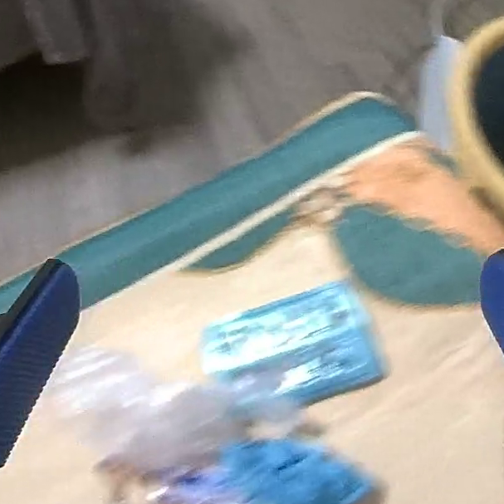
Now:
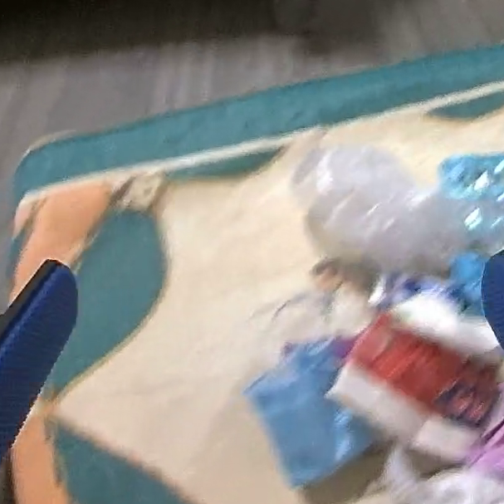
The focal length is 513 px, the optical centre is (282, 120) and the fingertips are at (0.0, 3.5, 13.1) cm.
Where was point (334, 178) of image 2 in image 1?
[70, 396]
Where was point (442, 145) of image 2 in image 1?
[206, 306]
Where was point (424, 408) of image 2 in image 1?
out of view
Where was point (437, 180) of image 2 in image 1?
[198, 357]
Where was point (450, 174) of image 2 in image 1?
[214, 345]
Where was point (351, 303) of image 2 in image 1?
[136, 499]
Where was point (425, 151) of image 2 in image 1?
[190, 317]
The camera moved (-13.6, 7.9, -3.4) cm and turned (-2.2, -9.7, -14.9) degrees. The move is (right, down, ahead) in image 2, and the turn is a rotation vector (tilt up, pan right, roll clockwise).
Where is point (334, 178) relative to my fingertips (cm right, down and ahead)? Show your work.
Match in image 1: (70, 396)
Lens distortion: too large to triangulate
Depth ≈ 29.1 cm
Right of the camera = (x − centre x) × depth / focal length = (334 − 282) × 29.1 / 513 = 2.9 cm
Down from the camera = (y − centre y) × depth / focal length = (178 − 120) × 29.1 / 513 = 3.3 cm
From the fingertips = (right, down, depth) − fingertips = (2.9, 3.3, 29.1) − (0.0, 3.5, 13.1) = (2.9, -0.2, 16.0) cm
Would closing now pinch that exact spot? no
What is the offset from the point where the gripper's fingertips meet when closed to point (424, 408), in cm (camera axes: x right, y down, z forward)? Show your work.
Match in image 1: out of view, so can't triangulate
Depth ≈ 20.2 cm
Right of the camera ≈ 6.5 cm
Down from the camera ≈ 13.2 cm
From the fingertips = (right, down, depth) − fingertips = (6.5, 13.2, 20.2) − (0.0, 3.5, 13.1) = (6.5, 9.7, 7.1) cm
Would closing now pinch that exact spot? no
